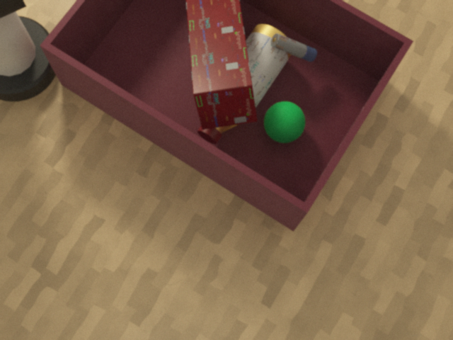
* **the ball width, estimated (centimeters):** 5
* **camera range to the ball (centimeters):** 82
